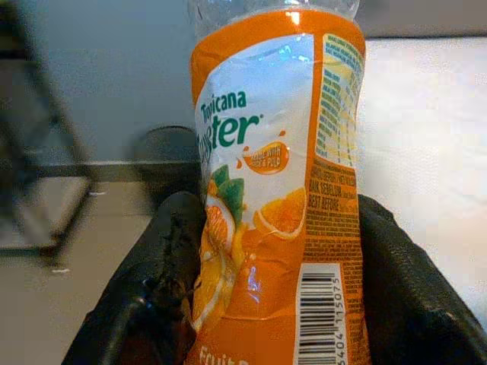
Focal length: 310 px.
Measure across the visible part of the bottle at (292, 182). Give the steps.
Physical span: about 3.8 cm
Edges: (202, 182), (355, 182)
Span in the image = 355 - 202 = 153 px
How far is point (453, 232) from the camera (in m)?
0.304
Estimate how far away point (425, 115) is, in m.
0.433
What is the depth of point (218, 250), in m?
0.070
